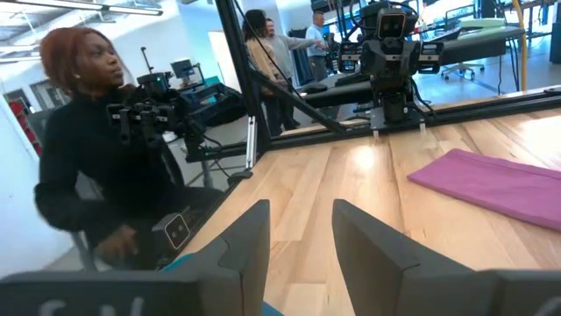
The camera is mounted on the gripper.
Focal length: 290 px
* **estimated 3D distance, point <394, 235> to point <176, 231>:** 43.3 centimeters
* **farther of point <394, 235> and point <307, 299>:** point <307, 299>
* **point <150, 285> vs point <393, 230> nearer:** point <150, 285>
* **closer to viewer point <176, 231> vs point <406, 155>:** point <176, 231>
